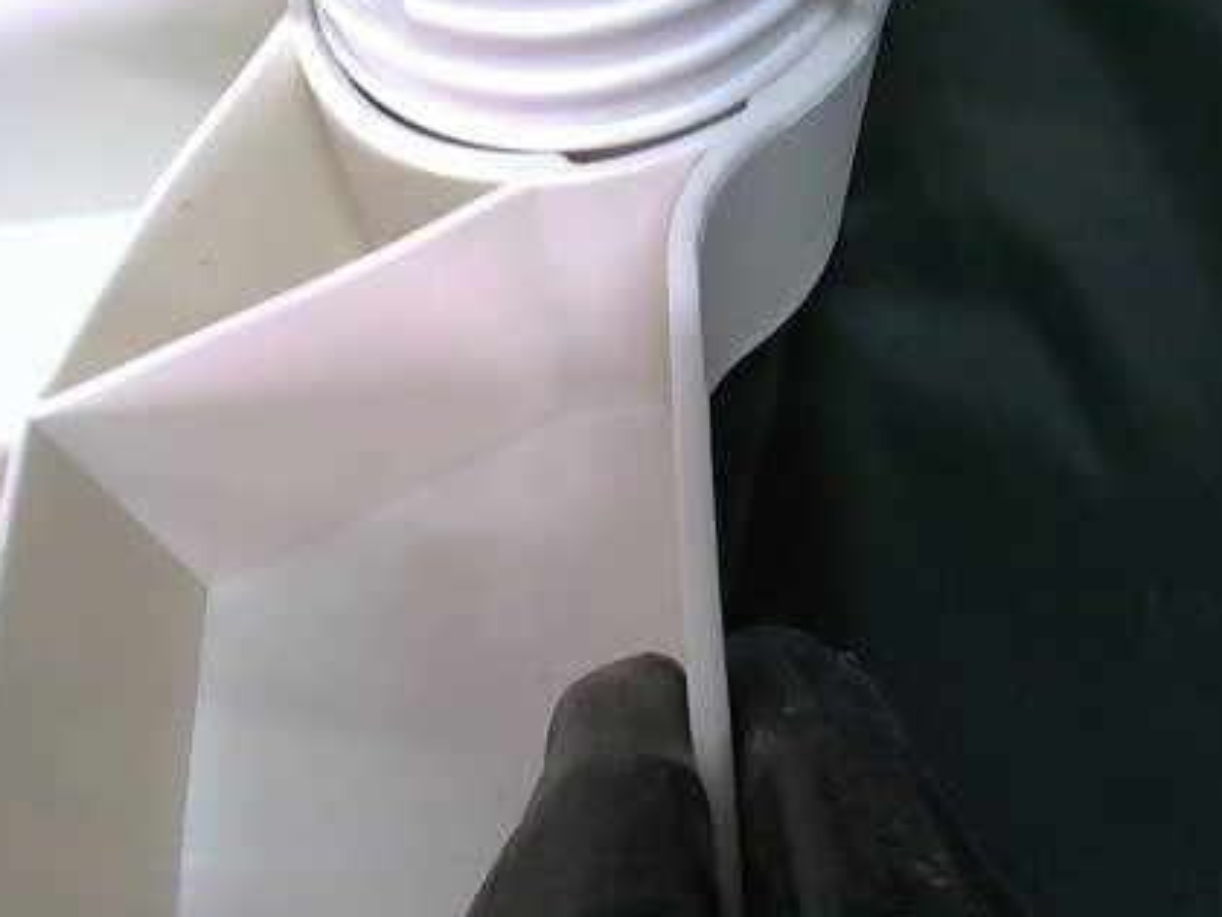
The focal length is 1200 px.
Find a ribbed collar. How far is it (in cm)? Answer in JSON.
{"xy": [592, 33], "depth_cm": 10.6}
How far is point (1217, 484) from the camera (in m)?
0.13
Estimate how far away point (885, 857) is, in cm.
6.3
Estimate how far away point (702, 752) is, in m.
0.08
